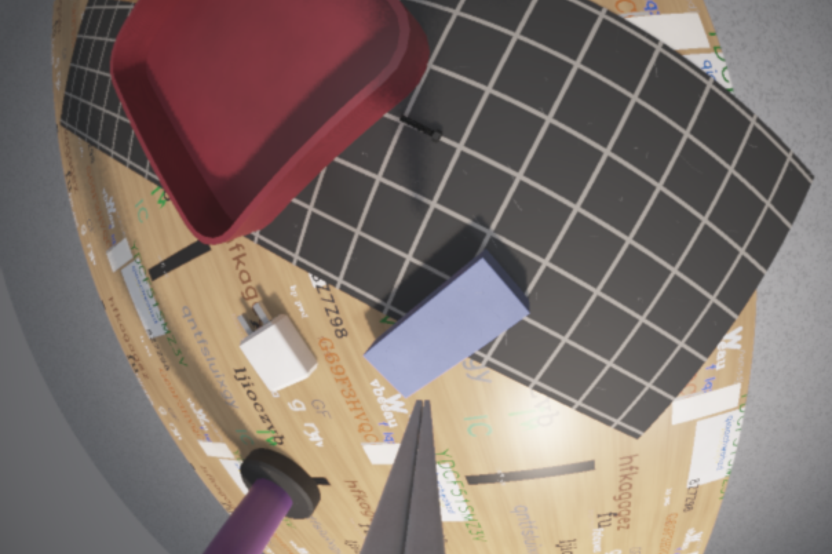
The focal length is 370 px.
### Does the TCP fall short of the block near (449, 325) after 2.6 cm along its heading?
Yes

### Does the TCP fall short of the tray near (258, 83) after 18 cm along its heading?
No

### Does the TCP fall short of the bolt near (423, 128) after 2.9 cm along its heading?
Yes

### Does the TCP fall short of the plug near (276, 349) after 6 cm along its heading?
Yes

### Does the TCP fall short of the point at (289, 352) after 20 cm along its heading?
No

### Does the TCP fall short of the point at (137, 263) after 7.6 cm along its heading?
Yes

